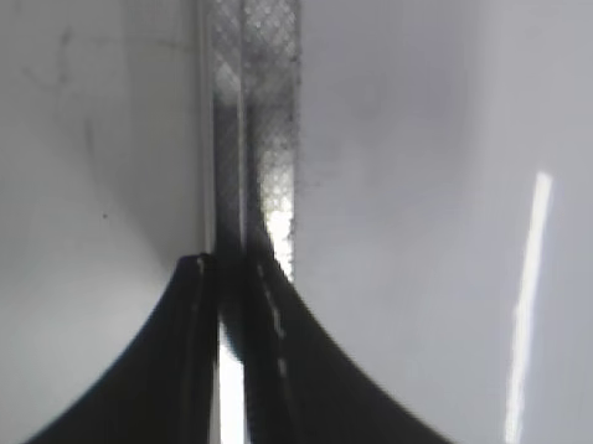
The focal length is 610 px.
hand lateral shift for the frame strip near (x=251, y=50) (millimeters; positive means right) = +6
the frame strip near (x=251, y=50) distance along gripper axis (millimeters) = 7
tool-frame up/down offset to the frame strip near (x=251, y=50) (millimeters; use signs: + is up) = +49
